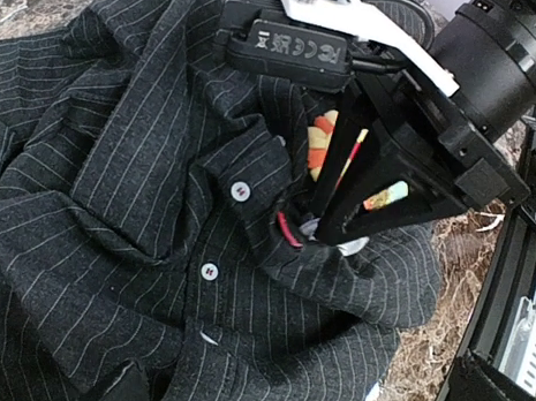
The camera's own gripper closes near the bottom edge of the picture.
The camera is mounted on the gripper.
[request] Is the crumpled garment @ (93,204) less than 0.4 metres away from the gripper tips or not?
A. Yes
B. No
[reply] A
